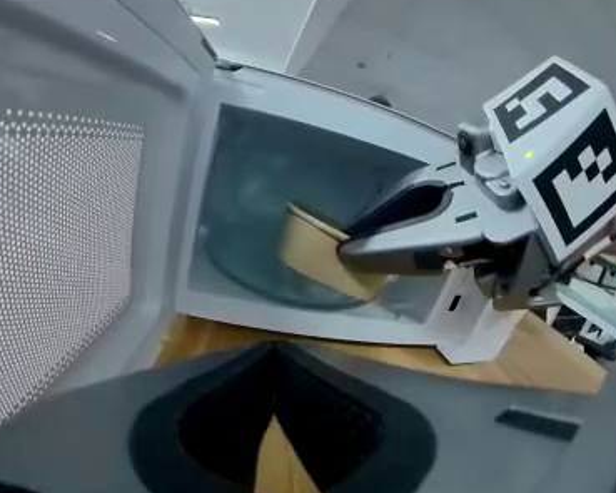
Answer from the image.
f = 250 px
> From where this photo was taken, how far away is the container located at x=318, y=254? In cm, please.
21.3
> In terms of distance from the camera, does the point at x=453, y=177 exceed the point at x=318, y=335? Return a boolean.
False
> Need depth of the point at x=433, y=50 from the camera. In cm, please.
335.9
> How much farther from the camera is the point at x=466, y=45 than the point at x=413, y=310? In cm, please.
263.9
